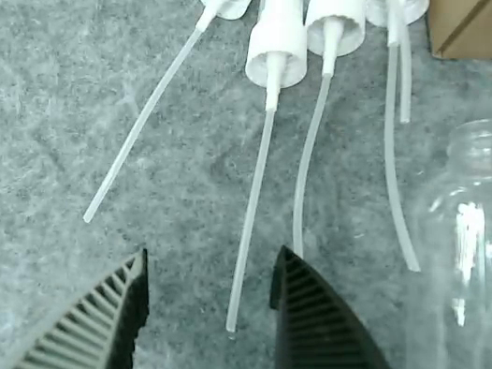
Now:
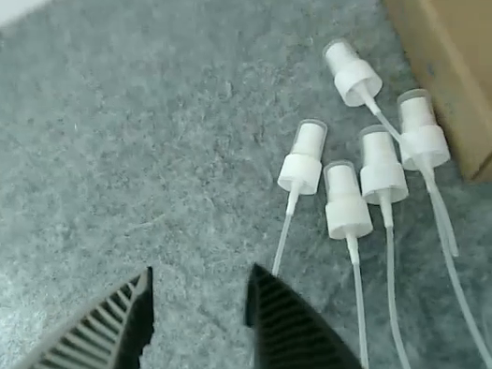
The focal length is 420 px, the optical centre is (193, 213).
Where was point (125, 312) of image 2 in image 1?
on the gripper
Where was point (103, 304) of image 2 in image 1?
on the gripper
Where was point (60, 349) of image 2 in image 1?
on the gripper
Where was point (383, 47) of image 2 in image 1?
out of view
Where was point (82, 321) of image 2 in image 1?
on the gripper
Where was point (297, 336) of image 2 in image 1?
on the gripper
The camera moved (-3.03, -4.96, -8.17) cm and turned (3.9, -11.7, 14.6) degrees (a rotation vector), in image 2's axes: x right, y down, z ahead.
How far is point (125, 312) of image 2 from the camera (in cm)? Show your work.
In image 1: it moves with the camera, so can't triangulate
Depth by eye ~ 10.7 cm
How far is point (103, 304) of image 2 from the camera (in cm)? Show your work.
In image 1: it moves with the camera, so can't triangulate
Depth by eye ~ 10.9 cm
